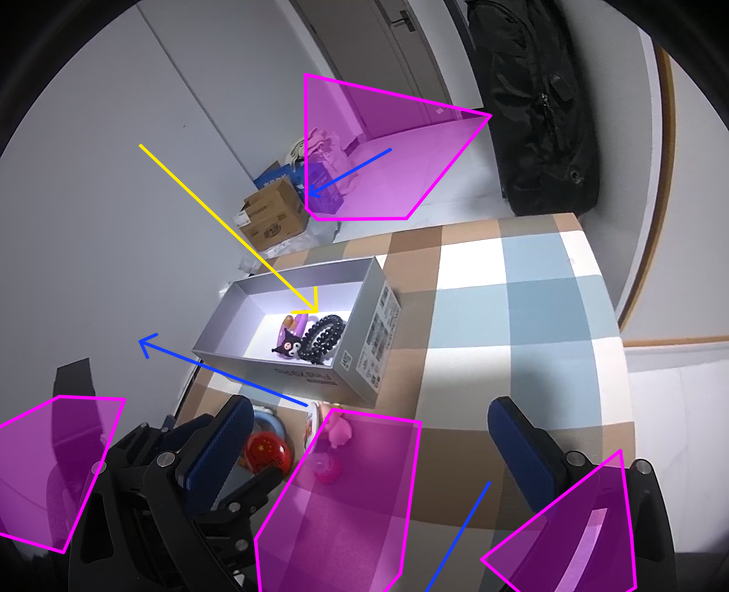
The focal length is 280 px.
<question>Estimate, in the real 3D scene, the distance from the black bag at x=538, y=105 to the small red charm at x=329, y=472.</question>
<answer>458mm</answer>
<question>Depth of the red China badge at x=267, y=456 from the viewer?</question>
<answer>189mm</answer>
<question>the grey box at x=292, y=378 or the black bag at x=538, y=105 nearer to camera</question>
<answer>the grey box</answer>
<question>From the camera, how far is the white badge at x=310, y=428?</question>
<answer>179mm</answer>
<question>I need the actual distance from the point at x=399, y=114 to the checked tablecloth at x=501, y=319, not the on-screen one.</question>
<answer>2439mm</answer>
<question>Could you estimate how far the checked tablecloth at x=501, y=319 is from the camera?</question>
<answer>199mm</answer>
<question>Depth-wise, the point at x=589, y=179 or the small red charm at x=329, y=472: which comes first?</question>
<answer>the small red charm at x=329, y=472</answer>
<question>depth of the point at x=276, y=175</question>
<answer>1171mm</answer>
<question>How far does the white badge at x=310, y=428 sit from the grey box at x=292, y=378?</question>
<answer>38mm</answer>
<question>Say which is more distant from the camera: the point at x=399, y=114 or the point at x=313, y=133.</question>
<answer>the point at x=399, y=114</answer>
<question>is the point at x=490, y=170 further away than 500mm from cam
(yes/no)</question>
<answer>yes</answer>
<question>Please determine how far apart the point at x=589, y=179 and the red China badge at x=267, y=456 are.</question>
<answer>513mm</answer>
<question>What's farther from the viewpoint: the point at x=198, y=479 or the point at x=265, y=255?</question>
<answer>the point at x=265, y=255</answer>
